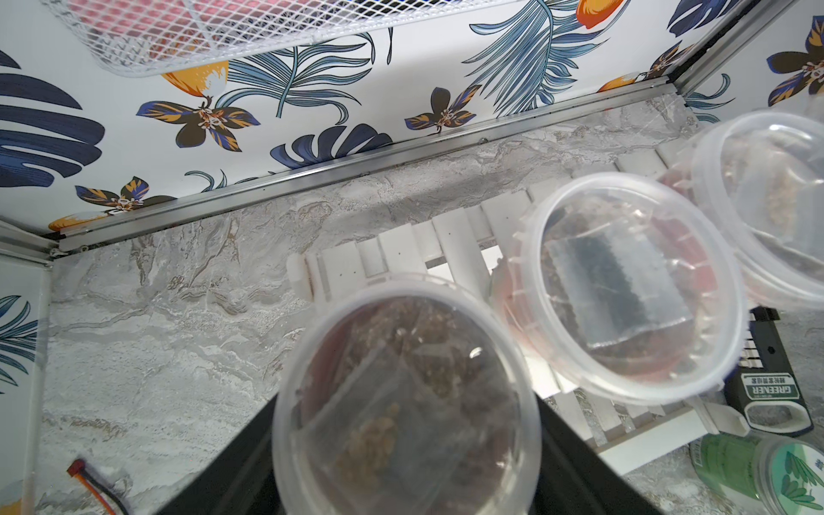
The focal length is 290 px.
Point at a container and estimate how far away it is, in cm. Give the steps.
Location: (619, 288)
Edges: (573, 381), (684, 199)
Apparent size = √((684 − 573)² + (381 − 199)²) = 213 px
True size ≈ 6.9 cm
Distance from the camera = focal length × true size / apparent size = 290 × 6.9 / 213 = 9.4 cm
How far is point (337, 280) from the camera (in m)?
0.151
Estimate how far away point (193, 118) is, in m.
0.359
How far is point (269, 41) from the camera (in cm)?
16.0
